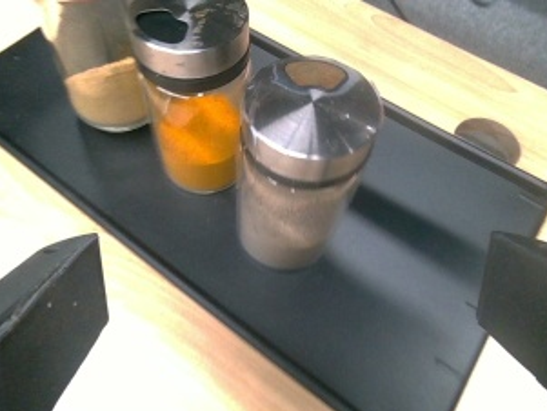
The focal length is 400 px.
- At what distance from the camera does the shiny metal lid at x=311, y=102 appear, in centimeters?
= 16.8
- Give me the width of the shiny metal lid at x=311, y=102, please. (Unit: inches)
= 2.3
